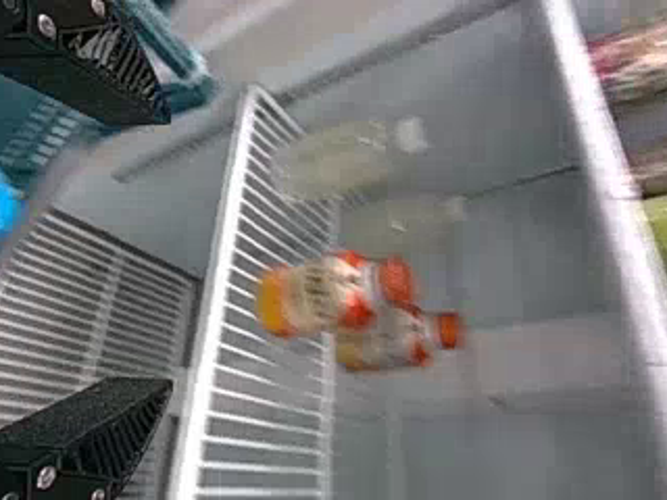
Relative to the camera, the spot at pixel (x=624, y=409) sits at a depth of 47.3 centimeters.
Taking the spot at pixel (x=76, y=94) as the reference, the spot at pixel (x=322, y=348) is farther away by 35.3 centimeters.
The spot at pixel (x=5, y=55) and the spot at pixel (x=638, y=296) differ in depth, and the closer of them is the spot at pixel (x=5, y=55).
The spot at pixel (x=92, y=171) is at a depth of 63.8 centimeters.
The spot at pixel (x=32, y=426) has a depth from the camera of 12.3 centimeters.
